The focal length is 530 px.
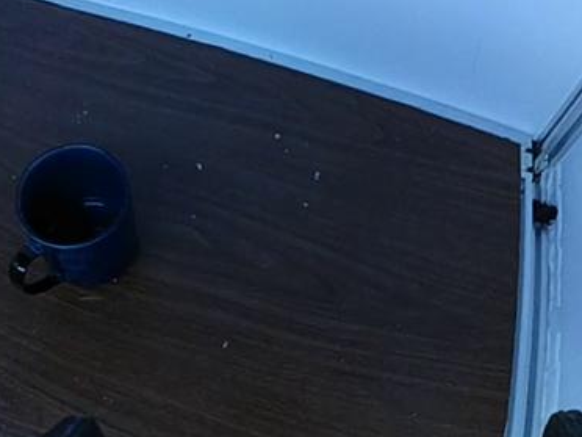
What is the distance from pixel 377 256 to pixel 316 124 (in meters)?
0.16

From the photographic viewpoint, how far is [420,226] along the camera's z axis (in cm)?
50.3

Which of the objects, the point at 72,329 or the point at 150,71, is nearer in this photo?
the point at 72,329

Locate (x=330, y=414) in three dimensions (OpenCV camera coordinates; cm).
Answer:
(3.0, 15.5, 40.2)

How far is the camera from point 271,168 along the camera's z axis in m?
0.51

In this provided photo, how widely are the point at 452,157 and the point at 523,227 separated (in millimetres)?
108

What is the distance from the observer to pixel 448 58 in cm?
55.4

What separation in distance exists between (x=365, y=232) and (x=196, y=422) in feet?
0.75

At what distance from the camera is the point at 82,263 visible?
378mm

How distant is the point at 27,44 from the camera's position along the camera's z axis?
54.6 centimetres

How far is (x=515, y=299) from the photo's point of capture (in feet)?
1.57

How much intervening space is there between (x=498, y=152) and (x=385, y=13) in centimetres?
20.2

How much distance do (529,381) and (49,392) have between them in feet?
1.34

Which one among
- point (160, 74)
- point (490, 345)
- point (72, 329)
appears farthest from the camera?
point (160, 74)

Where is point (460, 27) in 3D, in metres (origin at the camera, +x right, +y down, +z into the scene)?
(0.180, -0.200, 0.517)

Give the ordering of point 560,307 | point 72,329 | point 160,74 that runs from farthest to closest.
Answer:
point 160,74 → point 560,307 → point 72,329

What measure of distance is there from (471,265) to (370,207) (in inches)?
4.48

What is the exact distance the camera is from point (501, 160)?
1.852 feet

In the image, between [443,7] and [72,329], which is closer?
[72,329]

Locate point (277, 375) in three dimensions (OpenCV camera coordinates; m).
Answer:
(-0.011, 0.125, 0.413)

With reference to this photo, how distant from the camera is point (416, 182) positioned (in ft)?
1.74

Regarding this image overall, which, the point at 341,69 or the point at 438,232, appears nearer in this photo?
the point at 438,232

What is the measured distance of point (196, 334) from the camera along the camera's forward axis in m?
0.42
